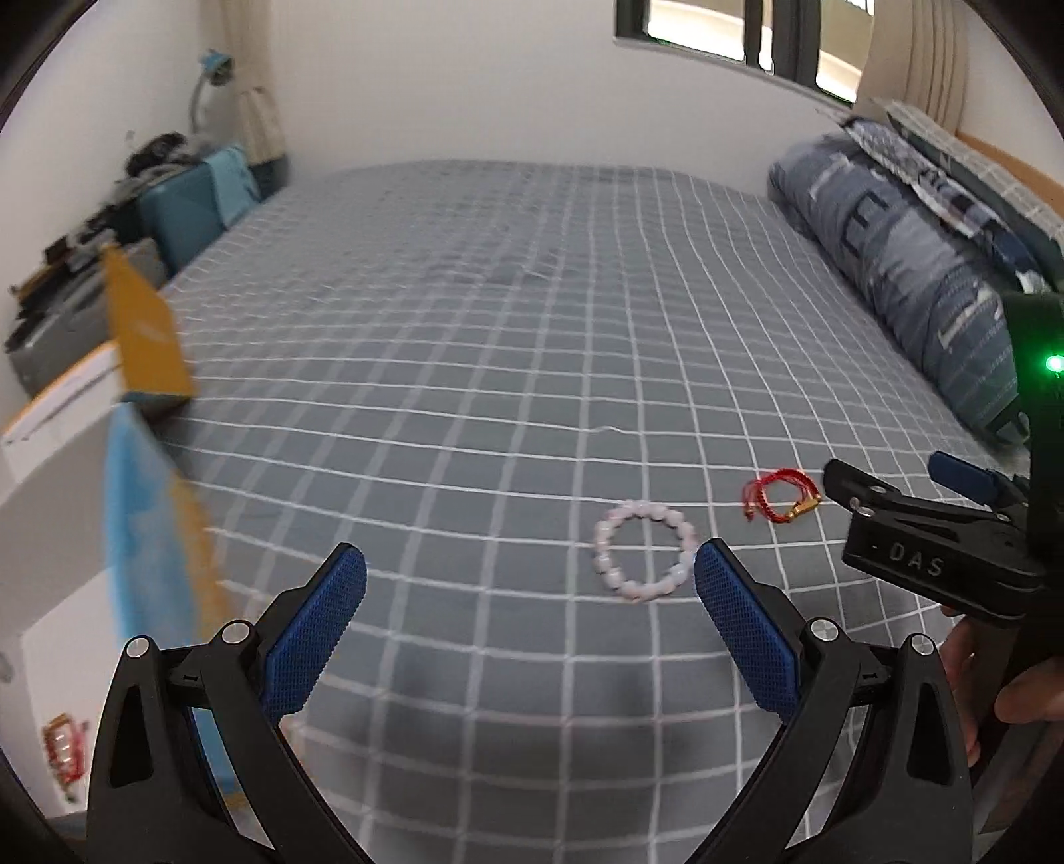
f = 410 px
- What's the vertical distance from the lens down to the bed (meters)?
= 0.227
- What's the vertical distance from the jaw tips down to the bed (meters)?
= 0.109
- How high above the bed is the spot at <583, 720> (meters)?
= 0.000
